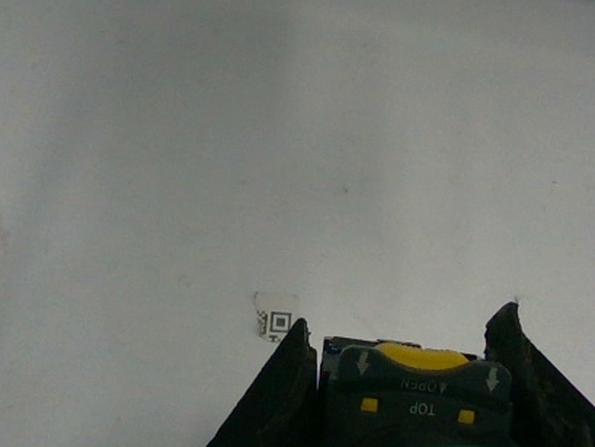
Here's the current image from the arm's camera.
In camera coordinates, the small printed square marker at <277, 321> has a depth of 0.22 m.
Seen from the camera, the surface at <473, 274> lies at a depth of 0.24 m.
The distance of the small printed square marker at <277, 321> from the surface at <210, 350> is about 0.03 m.
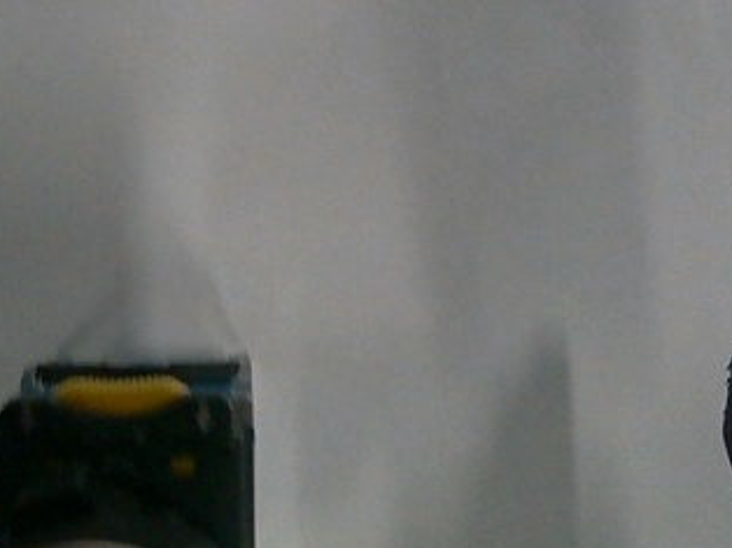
In camera coordinates, the surface at <423, 306> has a depth of 0.12 m.
Seen from the camera, the surface at <364, 96> lies at a depth of 0.12 m.
The distance of the surface at <588, 448> from the surface at <399, 190> is about 0.04 m.
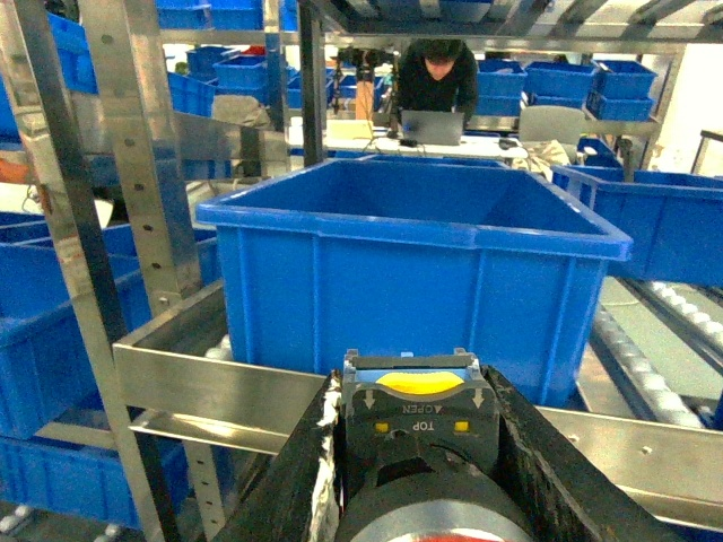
In camera coordinates, the button at <420, 384> has a depth of 0.08 m.
Seen from the camera, the surface at <245, 314> lies at a depth of 0.42 m.
The distance of the button at <420, 384> from the surface at <390, 497> is about 0.02 m.
